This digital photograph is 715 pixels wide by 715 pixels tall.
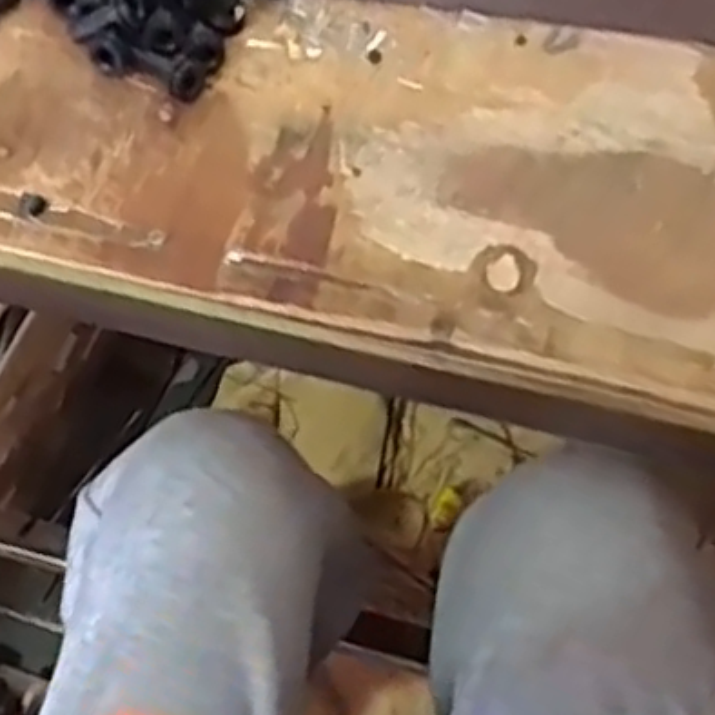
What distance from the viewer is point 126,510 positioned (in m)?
0.51

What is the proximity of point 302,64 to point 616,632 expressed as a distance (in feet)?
0.94

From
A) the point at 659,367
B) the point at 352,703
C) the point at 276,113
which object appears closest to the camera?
the point at 659,367

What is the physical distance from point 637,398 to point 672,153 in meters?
0.12

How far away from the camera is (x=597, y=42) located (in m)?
0.52

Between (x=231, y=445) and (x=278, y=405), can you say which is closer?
(x=231, y=445)

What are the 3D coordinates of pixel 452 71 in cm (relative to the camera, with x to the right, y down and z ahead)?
(4.2, -12.8, 51.3)

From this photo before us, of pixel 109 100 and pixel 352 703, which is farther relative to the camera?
pixel 352 703

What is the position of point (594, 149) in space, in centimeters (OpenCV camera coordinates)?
(10.1, -8.8, 49.0)

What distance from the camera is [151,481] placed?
504mm

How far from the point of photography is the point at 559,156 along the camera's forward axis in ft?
1.60

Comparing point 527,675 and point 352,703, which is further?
point 352,703

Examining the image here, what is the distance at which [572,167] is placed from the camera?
1.592 feet

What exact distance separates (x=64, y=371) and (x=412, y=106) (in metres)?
0.69

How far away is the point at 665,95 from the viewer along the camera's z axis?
1.636 feet

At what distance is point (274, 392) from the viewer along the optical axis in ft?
3.95

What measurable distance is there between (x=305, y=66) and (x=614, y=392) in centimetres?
20.6

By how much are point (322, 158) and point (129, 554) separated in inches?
7.65

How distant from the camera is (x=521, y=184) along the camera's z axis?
0.48m

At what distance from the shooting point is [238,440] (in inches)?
20.34

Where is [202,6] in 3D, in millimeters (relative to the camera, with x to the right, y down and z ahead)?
(-71, -158, 511)

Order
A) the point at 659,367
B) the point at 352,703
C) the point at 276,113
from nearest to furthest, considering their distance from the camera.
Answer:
the point at 659,367 → the point at 276,113 → the point at 352,703

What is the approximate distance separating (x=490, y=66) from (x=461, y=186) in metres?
0.07
